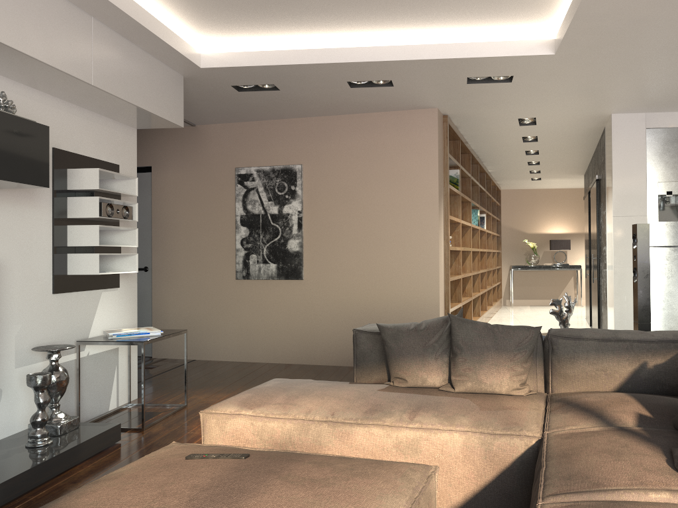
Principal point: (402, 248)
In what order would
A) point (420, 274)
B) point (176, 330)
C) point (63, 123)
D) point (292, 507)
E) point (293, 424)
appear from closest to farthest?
point (292, 507), point (293, 424), point (63, 123), point (176, 330), point (420, 274)

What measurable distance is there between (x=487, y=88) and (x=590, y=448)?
11.8 ft

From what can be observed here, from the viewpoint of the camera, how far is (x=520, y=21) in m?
3.98

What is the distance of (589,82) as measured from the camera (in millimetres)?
4768

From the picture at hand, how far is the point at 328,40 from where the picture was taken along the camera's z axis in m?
4.29

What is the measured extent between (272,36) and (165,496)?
3.44 m

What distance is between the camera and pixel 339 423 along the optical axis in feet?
8.25

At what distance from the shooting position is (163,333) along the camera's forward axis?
4.04 meters

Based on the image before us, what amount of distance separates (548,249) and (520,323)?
3.60 meters

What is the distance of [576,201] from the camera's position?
12393 mm

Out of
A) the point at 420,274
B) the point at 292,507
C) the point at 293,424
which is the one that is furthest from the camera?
the point at 420,274

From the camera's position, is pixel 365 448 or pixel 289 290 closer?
pixel 365 448

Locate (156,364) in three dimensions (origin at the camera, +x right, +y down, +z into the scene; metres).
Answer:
(-2.52, 1.19, 5.96)

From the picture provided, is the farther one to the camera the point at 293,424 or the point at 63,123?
the point at 63,123

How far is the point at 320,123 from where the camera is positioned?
5.86 m

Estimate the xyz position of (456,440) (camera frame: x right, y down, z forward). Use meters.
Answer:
(0.22, 0.78, 2.37)

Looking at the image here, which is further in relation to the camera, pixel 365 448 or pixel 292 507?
pixel 365 448

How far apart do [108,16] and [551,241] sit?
32.8ft

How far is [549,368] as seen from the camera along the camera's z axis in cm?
303

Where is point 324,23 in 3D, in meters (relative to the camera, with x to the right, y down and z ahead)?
(-0.53, -1.54, 3.99)

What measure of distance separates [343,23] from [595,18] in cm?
165

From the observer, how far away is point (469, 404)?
103 inches

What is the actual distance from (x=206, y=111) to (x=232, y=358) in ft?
8.26
